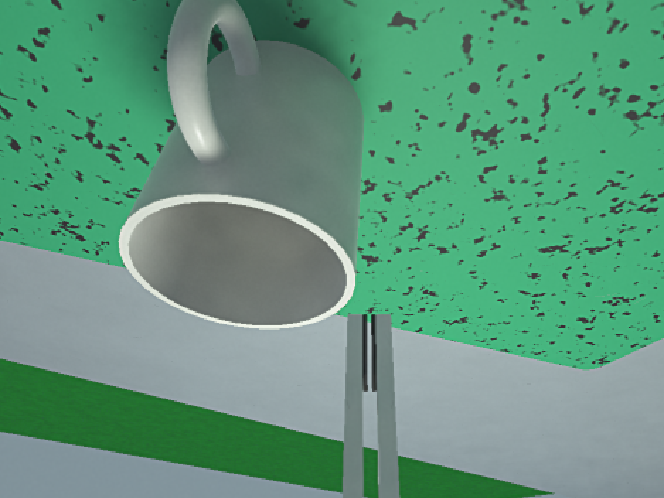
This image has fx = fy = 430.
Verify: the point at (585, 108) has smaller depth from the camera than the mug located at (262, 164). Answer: Nope
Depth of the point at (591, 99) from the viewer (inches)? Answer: 7.2
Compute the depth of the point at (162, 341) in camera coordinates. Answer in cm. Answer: 43.2
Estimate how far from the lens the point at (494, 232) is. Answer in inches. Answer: 10.2
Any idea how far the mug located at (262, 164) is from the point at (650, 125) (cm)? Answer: 18.3
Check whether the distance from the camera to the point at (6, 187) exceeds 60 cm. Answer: Nope
